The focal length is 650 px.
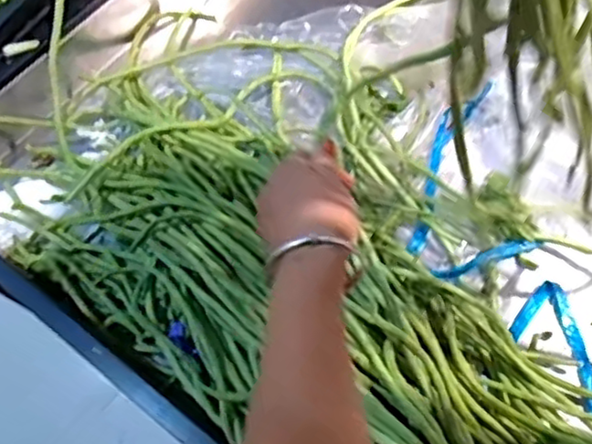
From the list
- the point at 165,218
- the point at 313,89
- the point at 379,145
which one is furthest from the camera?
the point at 313,89

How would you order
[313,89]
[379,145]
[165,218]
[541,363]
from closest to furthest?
[541,363]
[165,218]
[379,145]
[313,89]

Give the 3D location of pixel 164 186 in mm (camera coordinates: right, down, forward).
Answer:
(-114, -29, 654)

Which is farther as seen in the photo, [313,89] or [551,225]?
[313,89]

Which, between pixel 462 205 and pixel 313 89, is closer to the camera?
pixel 462 205

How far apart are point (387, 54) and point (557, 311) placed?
358 mm

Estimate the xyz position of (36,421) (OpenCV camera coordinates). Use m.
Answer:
(-0.579, 0.468, 1.618)

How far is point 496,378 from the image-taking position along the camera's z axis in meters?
0.555

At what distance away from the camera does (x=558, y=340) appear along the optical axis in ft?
1.885

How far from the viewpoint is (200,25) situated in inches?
33.59

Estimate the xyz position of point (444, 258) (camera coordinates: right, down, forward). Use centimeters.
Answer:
(15.1, 3.7, 64.4)

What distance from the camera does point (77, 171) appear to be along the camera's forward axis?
76.1 centimetres

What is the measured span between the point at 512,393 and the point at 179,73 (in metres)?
0.519

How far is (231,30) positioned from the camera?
0.827 metres

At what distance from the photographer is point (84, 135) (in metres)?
0.787

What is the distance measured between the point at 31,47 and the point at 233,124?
22.8 cm

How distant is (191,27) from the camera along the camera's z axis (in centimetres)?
85.4

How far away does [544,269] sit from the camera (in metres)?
0.615

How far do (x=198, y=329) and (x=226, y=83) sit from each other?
0.343 m

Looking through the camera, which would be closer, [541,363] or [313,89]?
[541,363]

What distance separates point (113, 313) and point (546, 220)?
0.426 metres

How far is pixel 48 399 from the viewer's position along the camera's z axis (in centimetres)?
163.4

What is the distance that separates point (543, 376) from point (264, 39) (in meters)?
0.503
